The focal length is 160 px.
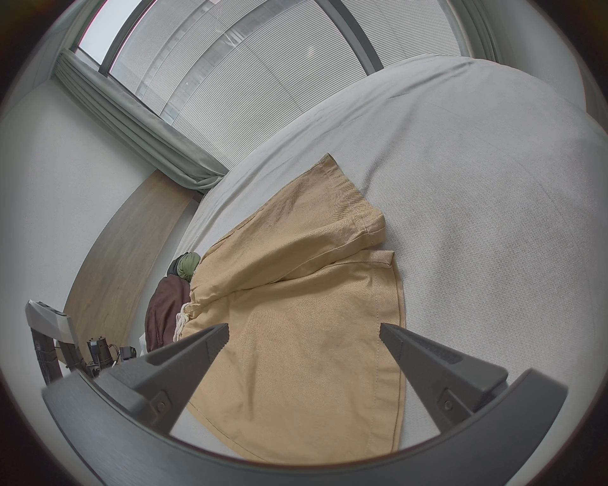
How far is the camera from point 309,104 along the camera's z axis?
90.5cm

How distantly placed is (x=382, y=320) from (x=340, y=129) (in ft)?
1.465

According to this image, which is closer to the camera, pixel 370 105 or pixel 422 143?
pixel 422 143

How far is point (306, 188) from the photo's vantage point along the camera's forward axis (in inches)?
11.61

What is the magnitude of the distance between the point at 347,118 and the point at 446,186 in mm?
390

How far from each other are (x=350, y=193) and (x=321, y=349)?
0.193 metres

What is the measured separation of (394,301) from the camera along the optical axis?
127 millimetres

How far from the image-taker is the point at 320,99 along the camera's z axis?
0.882 meters

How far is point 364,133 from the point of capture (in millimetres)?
300

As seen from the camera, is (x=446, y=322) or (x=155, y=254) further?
(x=155, y=254)

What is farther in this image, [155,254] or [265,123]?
[265,123]

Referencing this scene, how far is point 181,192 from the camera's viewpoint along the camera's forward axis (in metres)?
1.110

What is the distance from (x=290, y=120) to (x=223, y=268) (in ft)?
3.756

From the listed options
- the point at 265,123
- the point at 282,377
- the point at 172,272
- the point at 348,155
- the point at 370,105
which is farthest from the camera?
the point at 265,123

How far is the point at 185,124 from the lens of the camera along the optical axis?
0.921m

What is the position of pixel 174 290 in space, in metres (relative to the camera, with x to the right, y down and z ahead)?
(-0.423, 0.155, 0.442)

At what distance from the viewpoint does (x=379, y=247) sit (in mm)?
160

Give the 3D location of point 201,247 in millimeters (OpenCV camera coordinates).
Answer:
(-381, 17, 555)

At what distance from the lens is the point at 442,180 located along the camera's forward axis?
147mm

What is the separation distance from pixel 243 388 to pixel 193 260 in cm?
45.1

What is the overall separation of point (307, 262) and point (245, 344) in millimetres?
147

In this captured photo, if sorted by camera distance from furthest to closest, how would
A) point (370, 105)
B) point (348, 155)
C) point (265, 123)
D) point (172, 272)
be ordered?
point (265, 123) → point (172, 272) → point (370, 105) → point (348, 155)

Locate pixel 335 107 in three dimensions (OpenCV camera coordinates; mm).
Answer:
(128, -551, 544)
